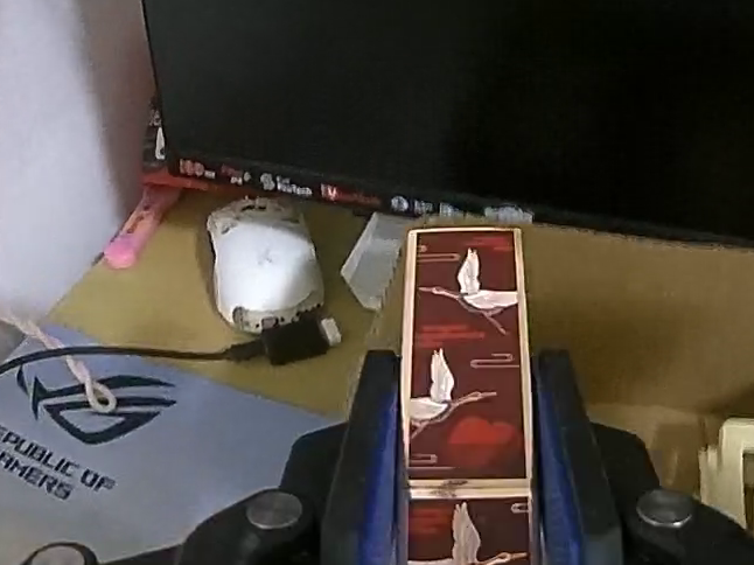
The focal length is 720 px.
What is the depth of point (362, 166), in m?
0.321
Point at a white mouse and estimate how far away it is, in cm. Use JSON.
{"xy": [266, 277], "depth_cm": 38.1}
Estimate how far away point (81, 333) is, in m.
0.359
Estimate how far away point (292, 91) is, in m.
0.305
